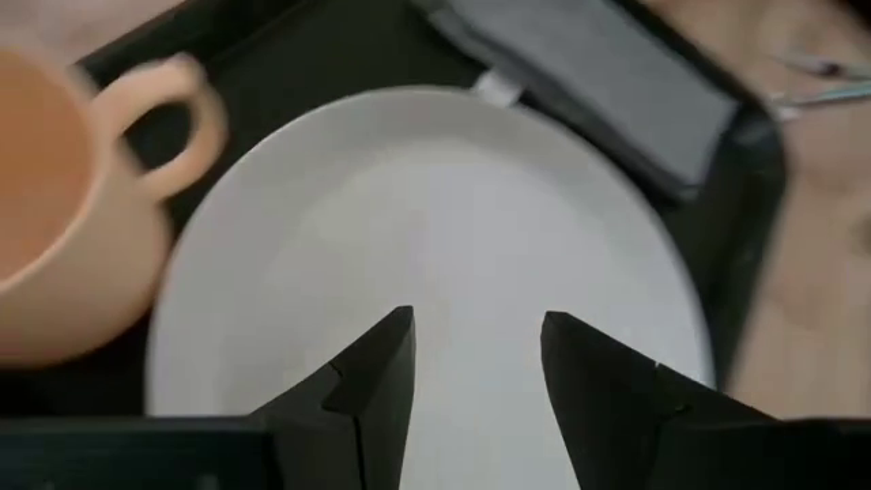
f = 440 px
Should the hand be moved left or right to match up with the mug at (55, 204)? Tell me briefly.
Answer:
Left, that's it.
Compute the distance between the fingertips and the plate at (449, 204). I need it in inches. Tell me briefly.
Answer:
Looks like 5.9 inches.
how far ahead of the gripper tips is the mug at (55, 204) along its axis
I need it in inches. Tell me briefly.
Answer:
About 3.5 inches, forward only.
